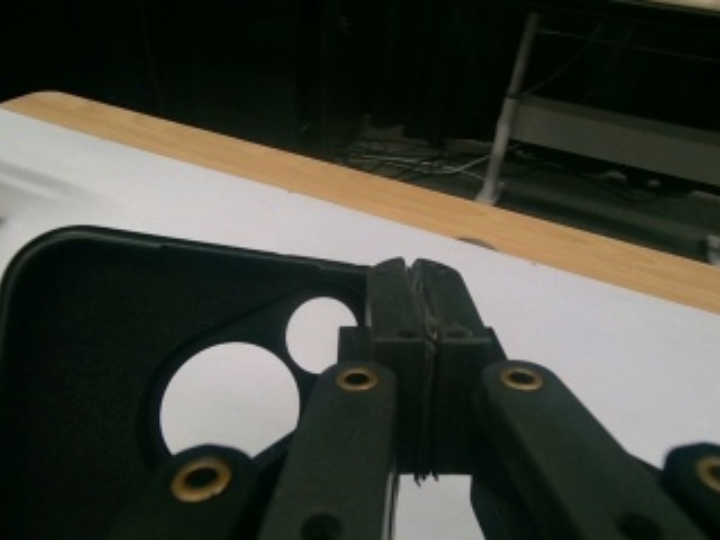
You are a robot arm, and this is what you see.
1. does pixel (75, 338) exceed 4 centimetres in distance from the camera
yes
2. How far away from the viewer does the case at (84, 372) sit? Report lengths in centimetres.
8.1 centimetres
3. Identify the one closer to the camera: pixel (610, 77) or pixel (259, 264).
pixel (259, 264)
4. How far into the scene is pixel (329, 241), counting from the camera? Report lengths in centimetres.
35.2 centimetres
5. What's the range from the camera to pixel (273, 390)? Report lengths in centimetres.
24.9 centimetres
